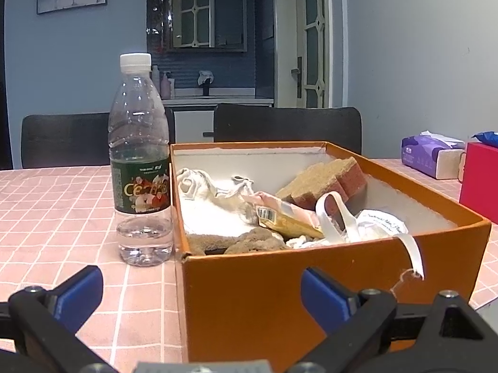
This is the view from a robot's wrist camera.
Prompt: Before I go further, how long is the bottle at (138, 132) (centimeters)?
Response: 22.2 centimeters

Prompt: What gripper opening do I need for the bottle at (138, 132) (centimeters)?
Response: 6.0 centimeters

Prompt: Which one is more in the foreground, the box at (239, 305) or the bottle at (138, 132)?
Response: The box

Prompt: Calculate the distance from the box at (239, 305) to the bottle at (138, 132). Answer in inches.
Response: 8.8 inches

